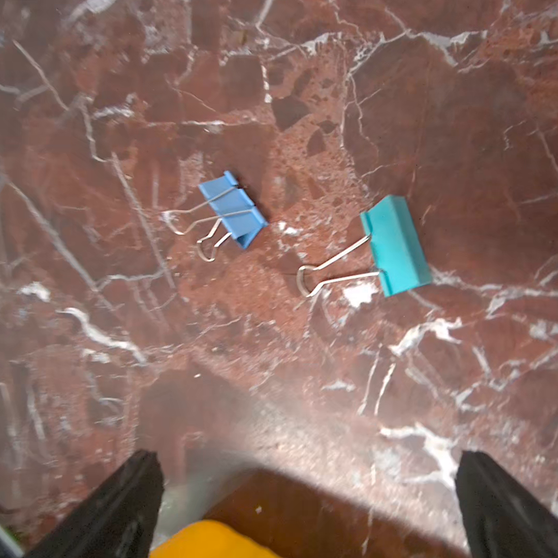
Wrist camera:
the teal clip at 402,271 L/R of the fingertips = Right.
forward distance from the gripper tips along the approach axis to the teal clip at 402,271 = 11 cm.
